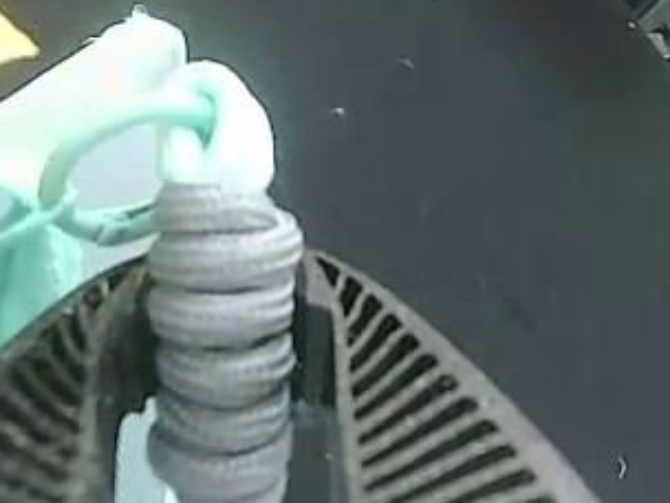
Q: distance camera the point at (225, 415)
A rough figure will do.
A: about 11 centimeters
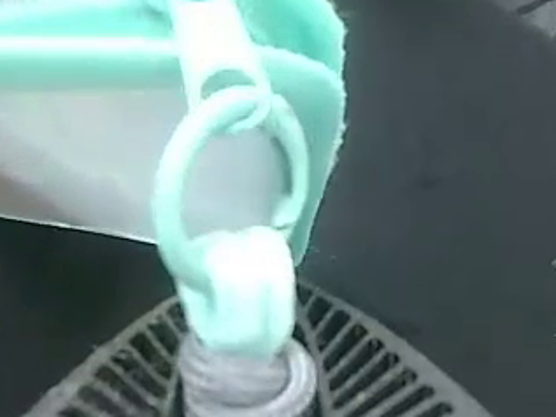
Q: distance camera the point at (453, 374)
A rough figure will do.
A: about 30 centimeters
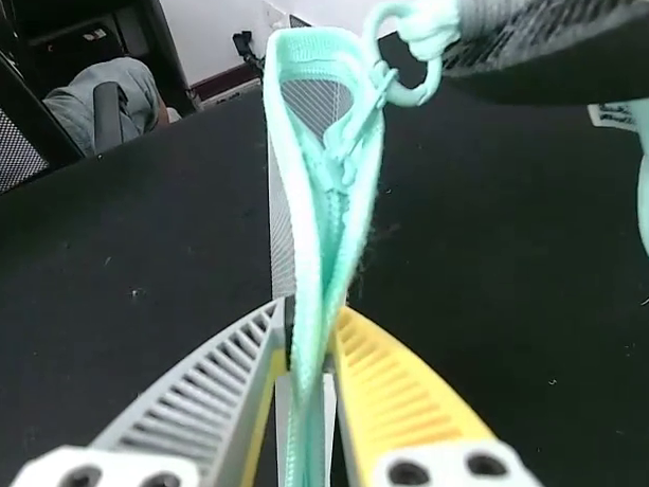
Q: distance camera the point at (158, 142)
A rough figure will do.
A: about 44 centimeters
